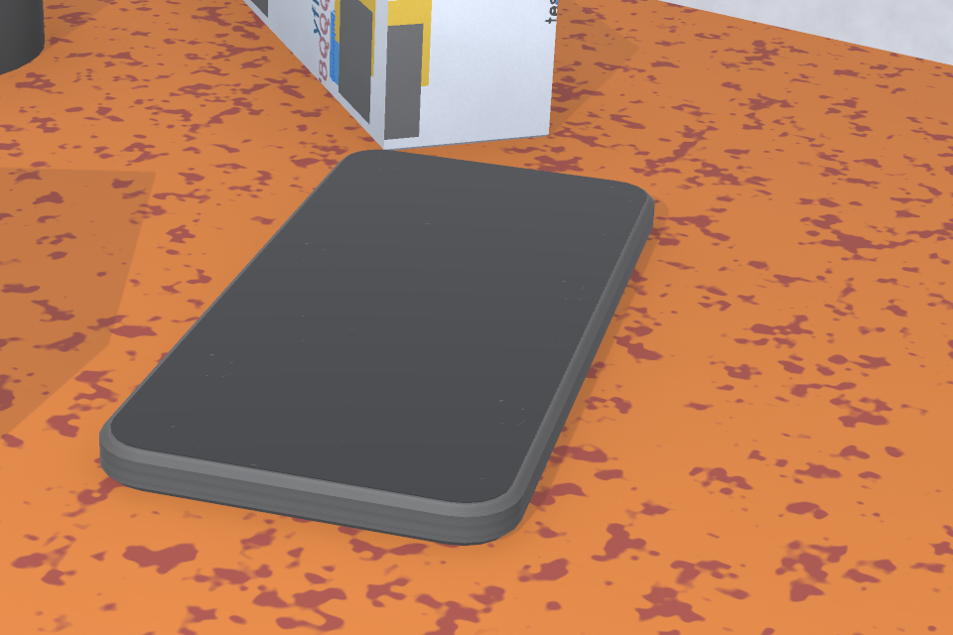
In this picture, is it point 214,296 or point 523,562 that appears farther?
point 214,296

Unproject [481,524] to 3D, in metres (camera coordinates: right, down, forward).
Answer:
(0.001, 0.034, 0.331)

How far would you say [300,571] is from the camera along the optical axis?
12.76 inches

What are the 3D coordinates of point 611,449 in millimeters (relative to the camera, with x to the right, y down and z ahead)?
(25, 24, 366)

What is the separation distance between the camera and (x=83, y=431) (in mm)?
363

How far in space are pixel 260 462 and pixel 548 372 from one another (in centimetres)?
6.3

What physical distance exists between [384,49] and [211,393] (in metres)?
0.152

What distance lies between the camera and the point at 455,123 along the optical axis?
1.646ft

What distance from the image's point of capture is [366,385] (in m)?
0.366

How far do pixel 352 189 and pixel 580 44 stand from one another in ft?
0.506

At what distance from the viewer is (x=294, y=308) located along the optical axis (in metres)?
0.395

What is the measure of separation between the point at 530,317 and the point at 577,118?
14.2 centimetres

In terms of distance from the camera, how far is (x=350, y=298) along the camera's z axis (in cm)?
40.0

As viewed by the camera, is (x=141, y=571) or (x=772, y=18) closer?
(x=141, y=571)

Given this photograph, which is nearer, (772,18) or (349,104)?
(349,104)

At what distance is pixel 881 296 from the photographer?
17.08 inches

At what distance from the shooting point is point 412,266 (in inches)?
16.37

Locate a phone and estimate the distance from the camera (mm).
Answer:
(392, 350), 380 mm
